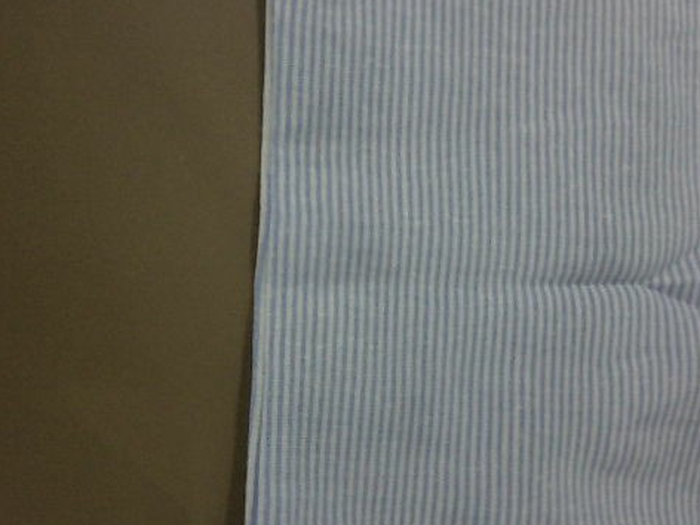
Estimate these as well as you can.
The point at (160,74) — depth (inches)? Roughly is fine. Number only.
6
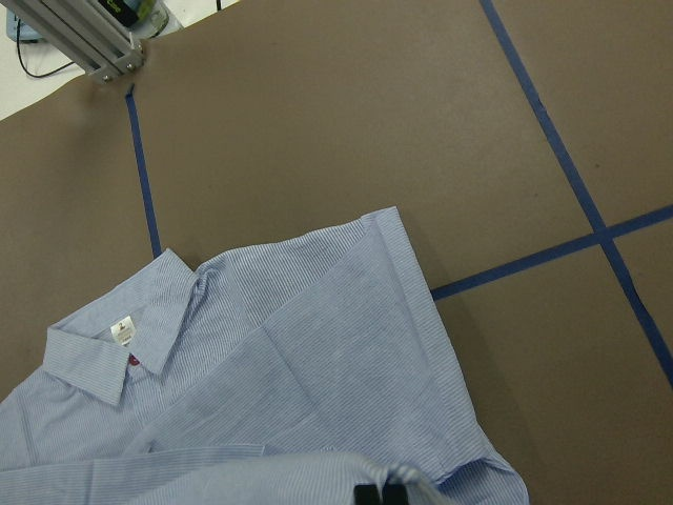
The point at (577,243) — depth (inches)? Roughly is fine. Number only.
16
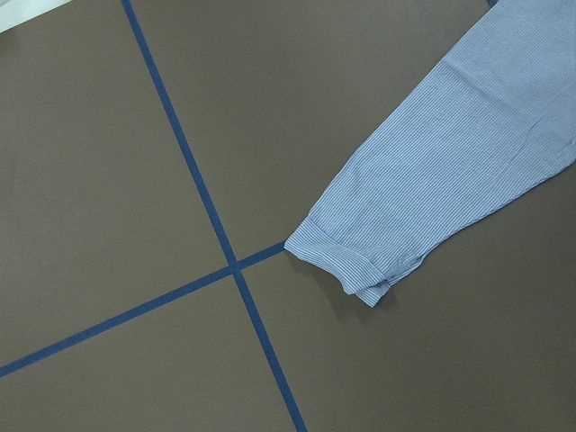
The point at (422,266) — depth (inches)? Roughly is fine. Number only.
17
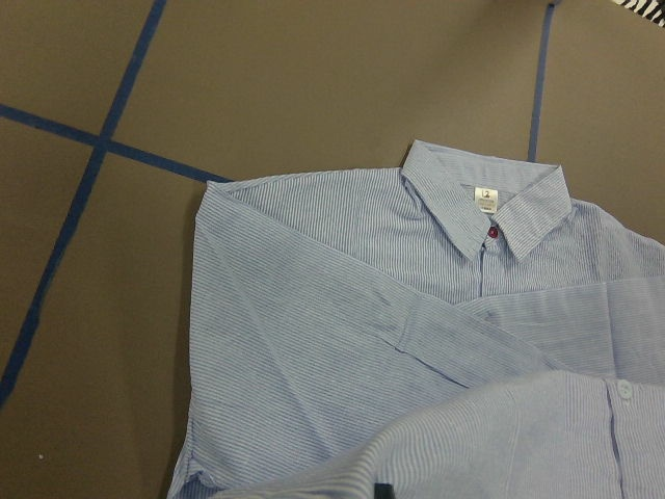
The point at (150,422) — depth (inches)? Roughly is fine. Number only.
14
